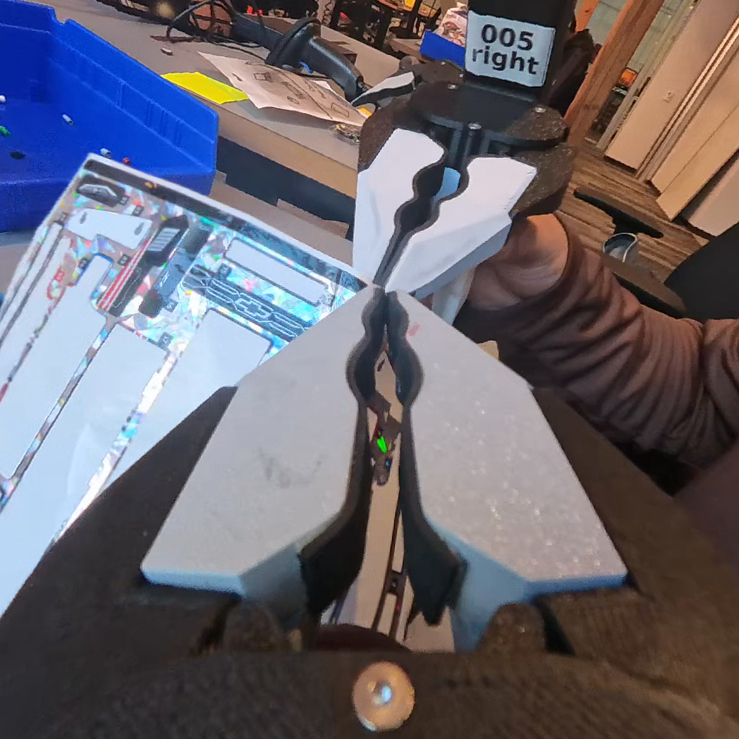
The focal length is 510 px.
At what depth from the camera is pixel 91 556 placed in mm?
70

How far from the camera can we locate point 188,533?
72mm

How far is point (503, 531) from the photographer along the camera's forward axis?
7.1 cm

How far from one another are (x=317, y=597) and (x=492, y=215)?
5.60 inches

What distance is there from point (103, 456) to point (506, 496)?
121mm

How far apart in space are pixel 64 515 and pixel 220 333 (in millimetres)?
66

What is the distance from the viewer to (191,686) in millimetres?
53

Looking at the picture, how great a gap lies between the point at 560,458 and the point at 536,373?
0.292m

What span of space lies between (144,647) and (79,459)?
0.352 feet

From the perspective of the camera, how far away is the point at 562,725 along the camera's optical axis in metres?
0.049

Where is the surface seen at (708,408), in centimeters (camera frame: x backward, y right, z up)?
(-37.7, 25.7, -2.9)

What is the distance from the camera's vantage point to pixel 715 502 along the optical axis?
26.8cm

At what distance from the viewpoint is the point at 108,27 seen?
656 millimetres

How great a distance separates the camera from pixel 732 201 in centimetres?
460.2

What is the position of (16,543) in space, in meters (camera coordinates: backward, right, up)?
(-0.150, -0.098, -0.048)

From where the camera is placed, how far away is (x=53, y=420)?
0.156 m

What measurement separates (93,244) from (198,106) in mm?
385

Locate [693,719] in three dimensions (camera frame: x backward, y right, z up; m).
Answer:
(-0.051, 0.032, -0.034)
